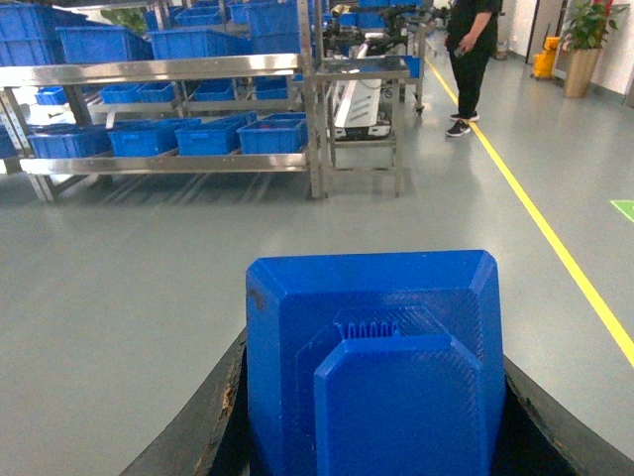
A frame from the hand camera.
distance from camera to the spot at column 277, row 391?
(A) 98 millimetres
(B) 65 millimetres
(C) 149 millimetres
B
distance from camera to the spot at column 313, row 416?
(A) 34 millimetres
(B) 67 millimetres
B
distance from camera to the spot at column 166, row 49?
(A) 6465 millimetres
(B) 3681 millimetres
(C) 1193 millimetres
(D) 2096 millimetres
D
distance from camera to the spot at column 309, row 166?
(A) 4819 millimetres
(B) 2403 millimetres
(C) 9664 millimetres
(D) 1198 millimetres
B
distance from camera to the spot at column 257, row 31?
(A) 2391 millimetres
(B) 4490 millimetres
A
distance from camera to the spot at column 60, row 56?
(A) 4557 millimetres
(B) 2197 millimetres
B
